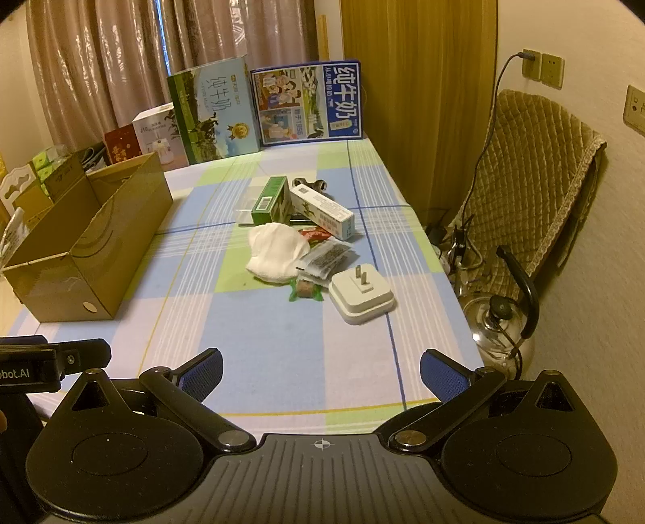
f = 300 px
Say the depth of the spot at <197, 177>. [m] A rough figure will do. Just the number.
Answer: 0.69
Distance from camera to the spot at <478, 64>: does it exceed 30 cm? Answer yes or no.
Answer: yes
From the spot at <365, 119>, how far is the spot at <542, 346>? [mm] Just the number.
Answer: 885
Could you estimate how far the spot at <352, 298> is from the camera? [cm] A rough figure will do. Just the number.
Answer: 33
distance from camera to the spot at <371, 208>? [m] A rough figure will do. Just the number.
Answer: 0.52
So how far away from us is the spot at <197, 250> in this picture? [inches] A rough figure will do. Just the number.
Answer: 19
